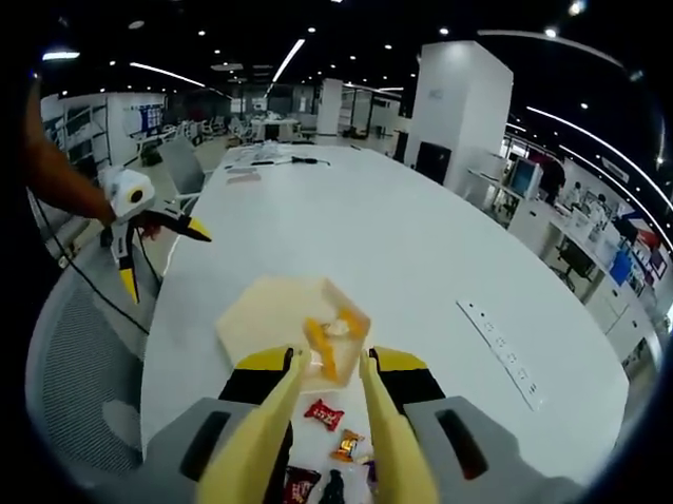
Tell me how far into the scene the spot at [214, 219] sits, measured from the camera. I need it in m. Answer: Along the camera's viewing axis, the spot at [214, 219] is 0.562 metres out.
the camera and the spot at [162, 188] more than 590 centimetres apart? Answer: no
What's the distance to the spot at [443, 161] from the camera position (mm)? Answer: The distance between the lens and the spot at [443, 161] is 2396 millimetres.
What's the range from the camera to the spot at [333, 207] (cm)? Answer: From the lens, the spot at [333, 207] is about 69.6 centimetres away.
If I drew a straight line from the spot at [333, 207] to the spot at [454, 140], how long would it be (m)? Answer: The segment joining the spot at [333, 207] and the spot at [454, 140] has a length of 2.507 metres.
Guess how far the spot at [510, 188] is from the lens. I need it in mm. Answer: In this image, the depth of the spot at [510, 188] is roughly 1775 millimetres.
